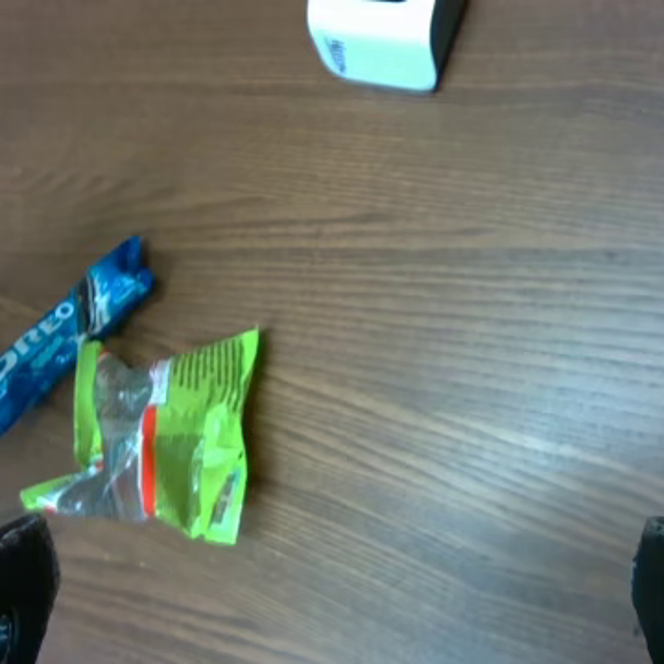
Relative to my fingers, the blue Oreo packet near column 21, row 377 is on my left.
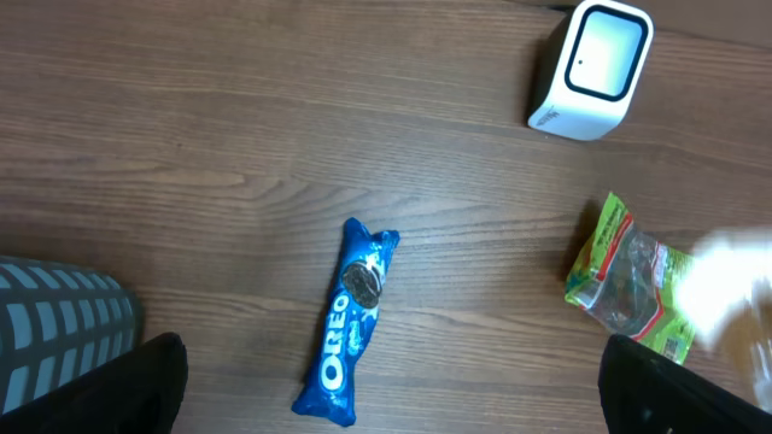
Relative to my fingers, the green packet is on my right.
